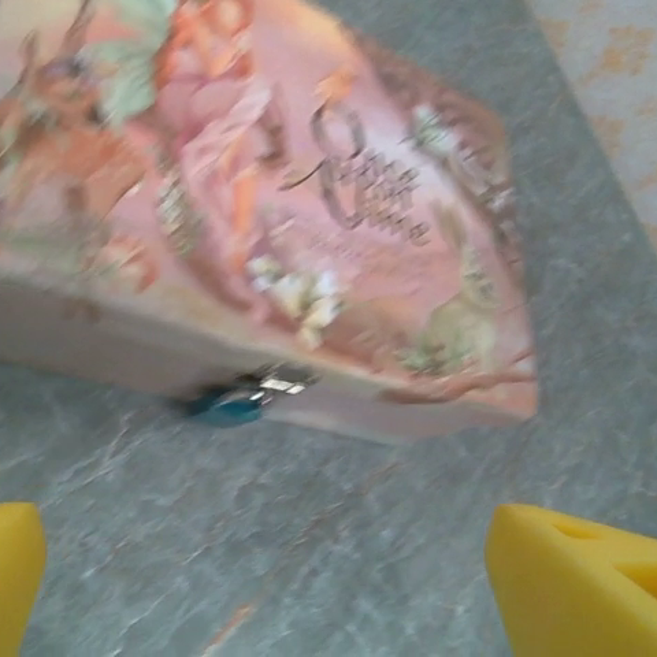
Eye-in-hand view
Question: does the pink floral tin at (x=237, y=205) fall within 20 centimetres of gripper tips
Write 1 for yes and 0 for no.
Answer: 1

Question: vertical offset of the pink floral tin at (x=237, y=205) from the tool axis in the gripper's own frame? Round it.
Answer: 1 inch up

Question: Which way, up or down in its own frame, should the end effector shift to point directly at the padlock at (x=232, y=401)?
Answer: down

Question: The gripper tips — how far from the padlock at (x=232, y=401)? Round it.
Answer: about 5 inches

